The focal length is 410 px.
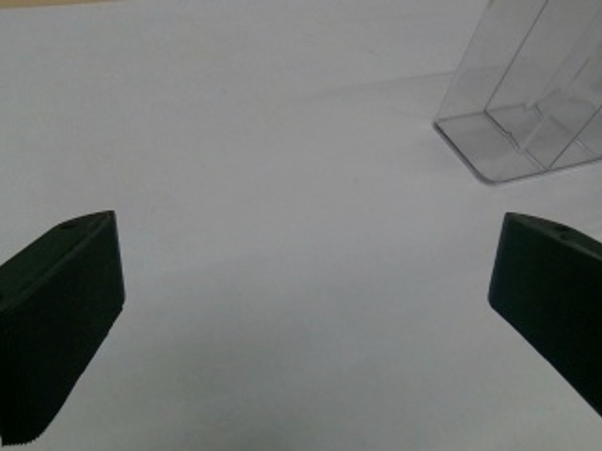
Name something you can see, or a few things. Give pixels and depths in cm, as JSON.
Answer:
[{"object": "box", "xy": [542, 104], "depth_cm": 20.3}]

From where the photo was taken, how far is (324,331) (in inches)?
6.77

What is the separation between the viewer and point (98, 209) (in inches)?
7.65

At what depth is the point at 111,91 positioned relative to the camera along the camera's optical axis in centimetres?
25.0

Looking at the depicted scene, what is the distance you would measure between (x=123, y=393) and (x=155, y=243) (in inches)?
2.65

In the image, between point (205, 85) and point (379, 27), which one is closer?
point (205, 85)

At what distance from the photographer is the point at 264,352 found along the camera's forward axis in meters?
0.163

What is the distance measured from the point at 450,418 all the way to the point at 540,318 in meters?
0.087

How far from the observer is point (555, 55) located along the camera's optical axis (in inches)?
7.50

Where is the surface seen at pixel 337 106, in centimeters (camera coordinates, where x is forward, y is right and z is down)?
(26.8, 2.3, -7.8)

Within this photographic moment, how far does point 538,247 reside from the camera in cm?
8.9

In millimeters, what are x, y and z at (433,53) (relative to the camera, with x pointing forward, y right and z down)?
(325, 104, -135)

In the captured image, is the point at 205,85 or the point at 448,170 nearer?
the point at 448,170

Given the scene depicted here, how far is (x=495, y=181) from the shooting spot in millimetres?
240

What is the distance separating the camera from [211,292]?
0.176 meters

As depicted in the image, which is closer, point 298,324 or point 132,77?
point 298,324

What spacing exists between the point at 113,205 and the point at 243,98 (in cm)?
11.1

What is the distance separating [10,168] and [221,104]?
122mm
